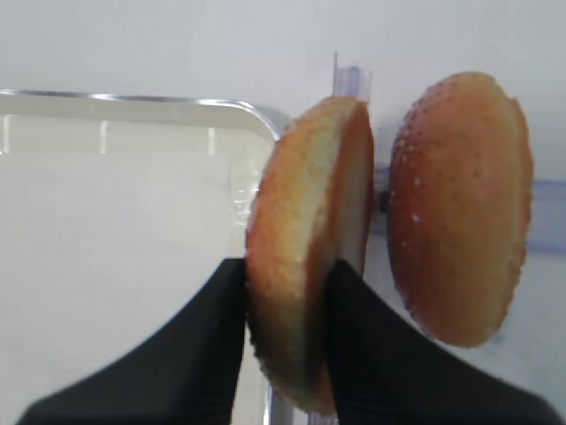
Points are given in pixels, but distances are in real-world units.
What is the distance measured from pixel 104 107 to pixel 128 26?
4.9 cm

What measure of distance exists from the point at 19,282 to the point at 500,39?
11.45 inches

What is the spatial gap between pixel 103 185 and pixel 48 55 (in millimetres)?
82

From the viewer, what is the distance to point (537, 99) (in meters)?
0.20

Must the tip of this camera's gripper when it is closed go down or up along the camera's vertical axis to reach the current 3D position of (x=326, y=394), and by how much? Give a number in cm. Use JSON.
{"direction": "down", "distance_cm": 2.4}

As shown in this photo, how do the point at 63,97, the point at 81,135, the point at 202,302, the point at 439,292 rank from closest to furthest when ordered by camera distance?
the point at 202,302 → the point at 439,292 → the point at 63,97 → the point at 81,135

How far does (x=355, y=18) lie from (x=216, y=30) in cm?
7.3

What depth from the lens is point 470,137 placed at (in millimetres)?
122

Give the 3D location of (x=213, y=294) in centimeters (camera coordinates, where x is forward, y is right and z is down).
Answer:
(9.6, -1.6, 2.1)

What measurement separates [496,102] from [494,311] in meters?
0.06

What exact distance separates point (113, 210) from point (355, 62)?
0.15m

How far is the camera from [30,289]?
0.844 feet

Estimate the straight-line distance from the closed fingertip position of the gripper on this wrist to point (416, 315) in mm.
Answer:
54

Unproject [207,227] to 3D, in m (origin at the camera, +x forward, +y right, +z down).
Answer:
(0.233, -0.042, 0.016)

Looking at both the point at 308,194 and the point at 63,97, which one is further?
the point at 63,97

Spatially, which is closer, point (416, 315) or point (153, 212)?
point (416, 315)

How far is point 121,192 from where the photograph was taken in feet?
0.80

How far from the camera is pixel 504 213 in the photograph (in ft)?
0.38

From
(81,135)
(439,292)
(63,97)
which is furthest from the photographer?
(81,135)

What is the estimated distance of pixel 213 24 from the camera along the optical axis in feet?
0.75

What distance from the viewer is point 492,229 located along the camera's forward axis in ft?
0.38

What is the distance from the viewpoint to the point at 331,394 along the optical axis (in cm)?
11.1

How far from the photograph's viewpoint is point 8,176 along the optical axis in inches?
10.11

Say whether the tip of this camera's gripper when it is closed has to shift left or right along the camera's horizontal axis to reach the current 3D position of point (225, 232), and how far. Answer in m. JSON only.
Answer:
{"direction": "left", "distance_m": 0.032}

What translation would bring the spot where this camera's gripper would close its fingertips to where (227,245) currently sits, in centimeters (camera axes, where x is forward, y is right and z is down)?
(10.9, -3.1, 0.0)

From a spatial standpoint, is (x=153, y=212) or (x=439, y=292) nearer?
(x=439, y=292)

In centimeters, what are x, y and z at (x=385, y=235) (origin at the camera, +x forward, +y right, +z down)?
(21.4, 4.9, 1.8)
